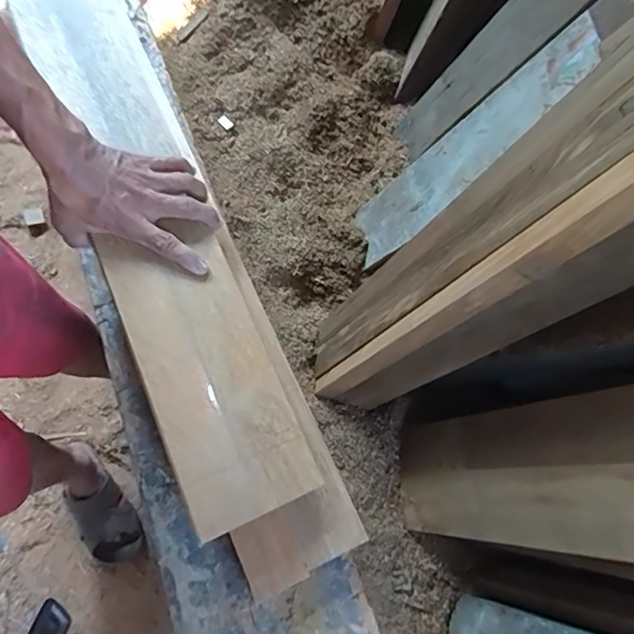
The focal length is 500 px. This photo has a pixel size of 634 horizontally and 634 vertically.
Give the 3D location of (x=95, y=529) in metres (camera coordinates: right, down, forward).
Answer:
(-0.459, 0.441, 1.033)

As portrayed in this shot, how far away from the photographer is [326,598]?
19.29 inches

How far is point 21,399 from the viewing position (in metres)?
1.129

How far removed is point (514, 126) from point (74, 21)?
0.582 metres

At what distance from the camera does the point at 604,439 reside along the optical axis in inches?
23.57

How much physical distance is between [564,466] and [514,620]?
1.096 feet

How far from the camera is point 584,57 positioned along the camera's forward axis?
0.588 meters

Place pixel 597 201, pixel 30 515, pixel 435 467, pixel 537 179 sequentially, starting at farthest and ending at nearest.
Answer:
1. pixel 30 515
2. pixel 435 467
3. pixel 537 179
4. pixel 597 201

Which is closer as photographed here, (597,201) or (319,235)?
(597,201)

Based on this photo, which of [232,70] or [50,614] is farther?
[232,70]

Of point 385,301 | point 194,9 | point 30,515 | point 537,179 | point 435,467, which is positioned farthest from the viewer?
point 194,9

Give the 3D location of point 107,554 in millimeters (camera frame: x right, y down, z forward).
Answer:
(-432, 491, 1030)

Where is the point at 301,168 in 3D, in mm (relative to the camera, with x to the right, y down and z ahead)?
(-34, -329, 1107)

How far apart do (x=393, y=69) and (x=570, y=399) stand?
2.581ft

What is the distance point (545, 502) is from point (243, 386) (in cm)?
44.6

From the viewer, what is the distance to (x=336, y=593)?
19.34 inches

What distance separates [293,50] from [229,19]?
156 mm

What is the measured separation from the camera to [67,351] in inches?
29.72

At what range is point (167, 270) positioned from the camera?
51.2 cm

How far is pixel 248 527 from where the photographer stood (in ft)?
1.560

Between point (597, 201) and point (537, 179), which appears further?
point (537, 179)

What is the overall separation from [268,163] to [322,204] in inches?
6.05

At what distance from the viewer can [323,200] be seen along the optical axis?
111.1cm
